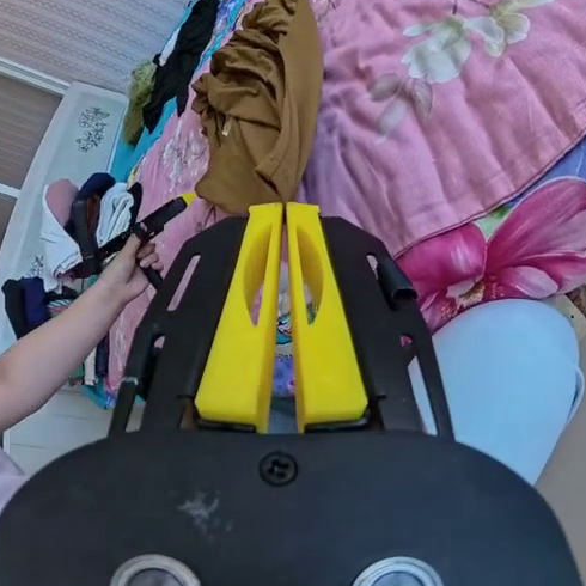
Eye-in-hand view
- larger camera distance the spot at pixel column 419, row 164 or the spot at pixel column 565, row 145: the spot at pixel column 419, row 164
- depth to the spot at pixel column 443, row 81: 9.2 inches
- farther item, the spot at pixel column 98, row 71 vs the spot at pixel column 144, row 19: the spot at pixel column 98, row 71
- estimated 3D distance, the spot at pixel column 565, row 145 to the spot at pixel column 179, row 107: 37.9 inches
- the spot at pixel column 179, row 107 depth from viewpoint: 33.1 inches
